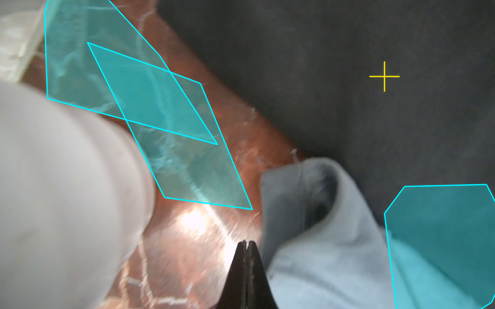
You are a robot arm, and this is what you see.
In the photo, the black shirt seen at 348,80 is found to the right of the gripper.
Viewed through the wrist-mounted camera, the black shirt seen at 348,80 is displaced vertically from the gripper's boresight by 3.2 inches up.
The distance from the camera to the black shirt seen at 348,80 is 3.1 inches.
